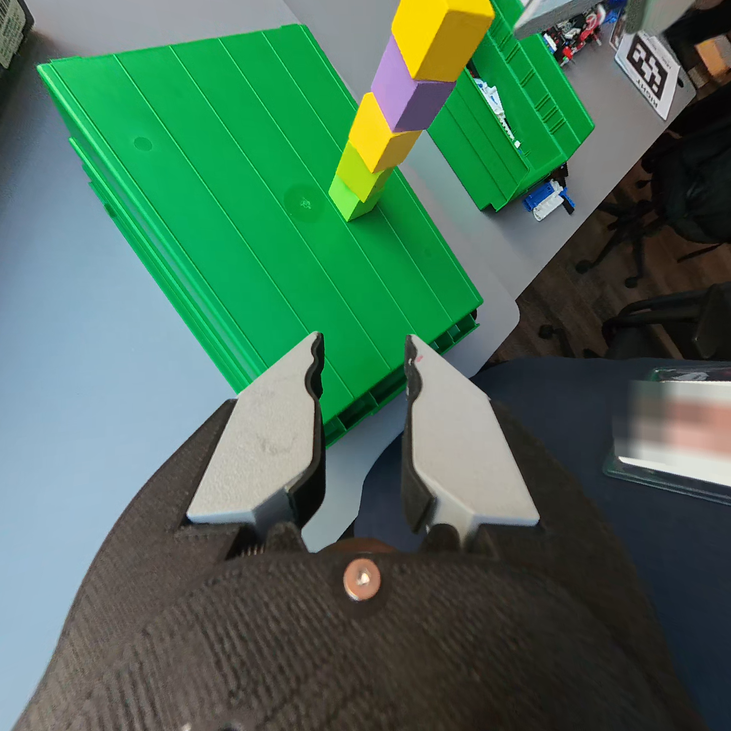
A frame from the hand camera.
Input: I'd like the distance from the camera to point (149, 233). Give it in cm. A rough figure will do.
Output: 19 centimetres.
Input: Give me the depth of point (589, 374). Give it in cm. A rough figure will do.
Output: 25 centimetres.
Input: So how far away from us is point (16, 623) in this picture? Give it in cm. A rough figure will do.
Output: 20 centimetres.
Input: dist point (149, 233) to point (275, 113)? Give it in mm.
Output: 123 millimetres.
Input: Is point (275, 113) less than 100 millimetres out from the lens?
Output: No.
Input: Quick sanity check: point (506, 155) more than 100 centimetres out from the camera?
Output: No.
